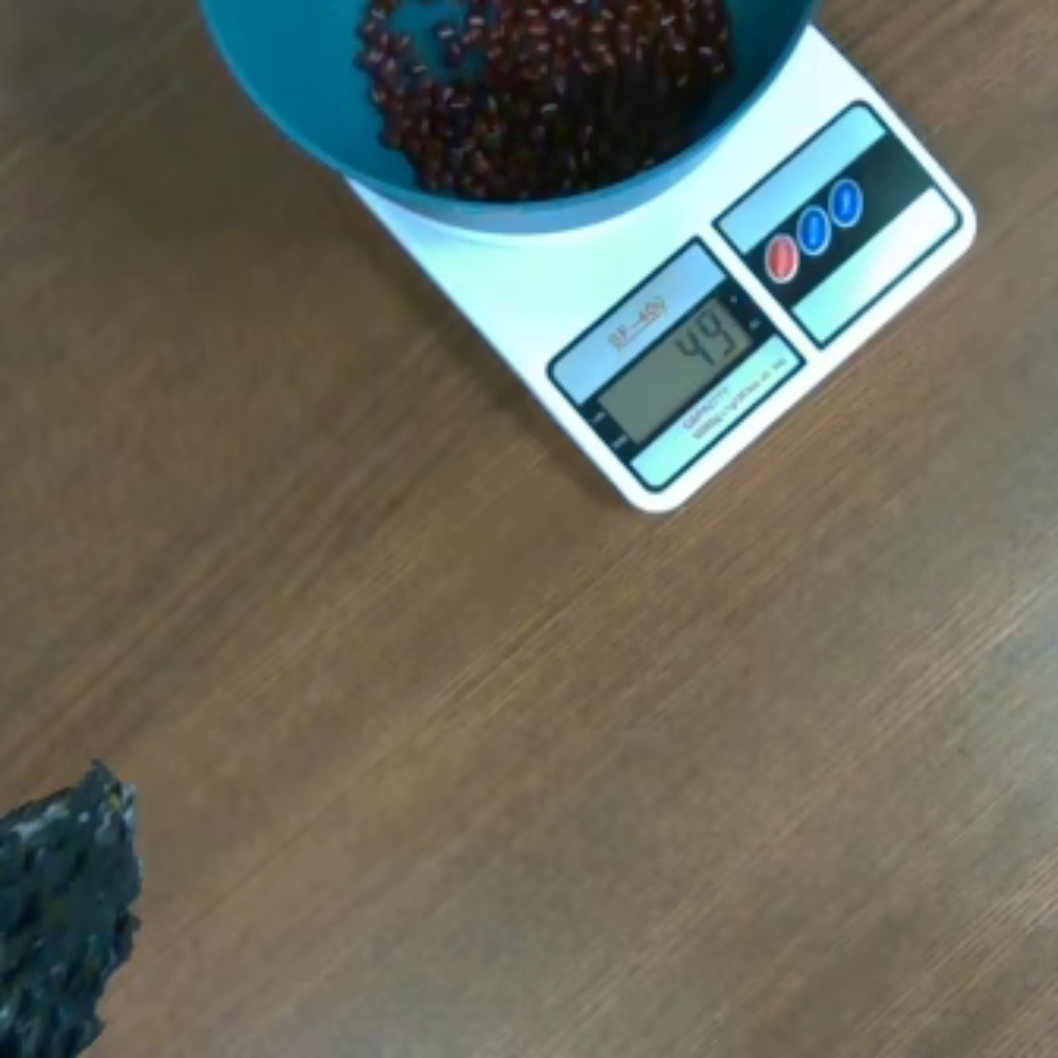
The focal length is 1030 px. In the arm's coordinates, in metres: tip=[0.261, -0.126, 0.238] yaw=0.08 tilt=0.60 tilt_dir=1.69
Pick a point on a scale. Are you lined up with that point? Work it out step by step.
Scale: at (675, 316)
Going straight down, the gripper lands at: (643, 699)
Error right in the image: about 0.011 m
Error up in the image: about 0.124 m
Image right, in the arm's axes = (cos(yaw), sin(yaw)) = (cos(0.08), sin(0.08)) = (0.997, 0.080)
Image up, in the arm's axes = (-sin(yaw), cos(yaw)) = (-0.080, 0.997)
Move = error right * image right + error up * image up = 0.011 * (0.997, 0.080) + 0.124 * (-0.080, 0.997) = (0.001, 0.125) m
New position = tip + move = (0.261, -0.126) + (0.001, 0.125) = (0.262, -0.001) m
Length of the move = sqrt(0.001^2 + 0.125^2) = 0.125 m
Lined up (within 0.02 m)? 0.125 >= 0.02, so no
